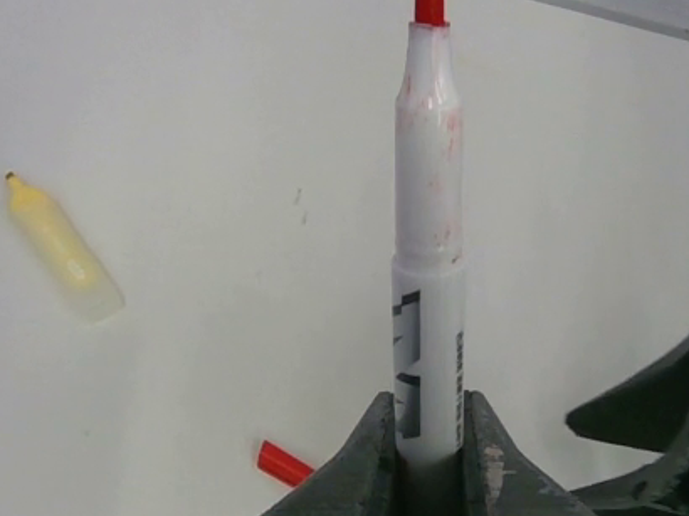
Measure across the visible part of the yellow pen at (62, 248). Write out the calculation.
Real size: about 10.3 cm
Edge pixels: (9, 171), (107, 315)
Apparent size = sqrt((107 - 9)^2 + (315 - 171)^2) = 174 px
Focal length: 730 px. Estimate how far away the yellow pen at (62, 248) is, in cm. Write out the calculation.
Distance = focal length * real size / apparent size = 730 * 10.3 / 174 = 43.2 cm
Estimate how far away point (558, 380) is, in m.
0.472
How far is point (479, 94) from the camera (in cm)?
55.8
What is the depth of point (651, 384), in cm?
32.9
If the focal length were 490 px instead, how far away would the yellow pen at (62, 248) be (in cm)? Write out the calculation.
Distance = focal length * real size / apparent size = 490 * 10.3 / 174 = 29.0 cm
